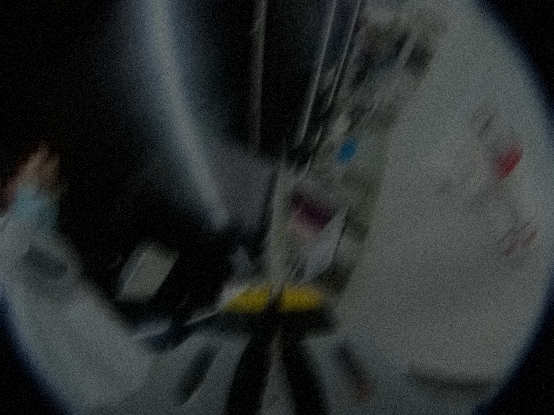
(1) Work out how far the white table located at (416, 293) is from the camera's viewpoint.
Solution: ~9.4 inches
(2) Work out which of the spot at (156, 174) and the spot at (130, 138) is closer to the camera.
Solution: the spot at (130, 138)
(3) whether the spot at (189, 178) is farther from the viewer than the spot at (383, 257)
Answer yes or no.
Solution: yes
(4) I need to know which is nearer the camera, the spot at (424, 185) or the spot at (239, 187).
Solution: the spot at (424, 185)
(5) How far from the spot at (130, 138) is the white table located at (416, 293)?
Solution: ~93.3 inches
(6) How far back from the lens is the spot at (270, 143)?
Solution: ~164.0 inches
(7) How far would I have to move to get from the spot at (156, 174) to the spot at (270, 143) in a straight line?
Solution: ~110.9 inches
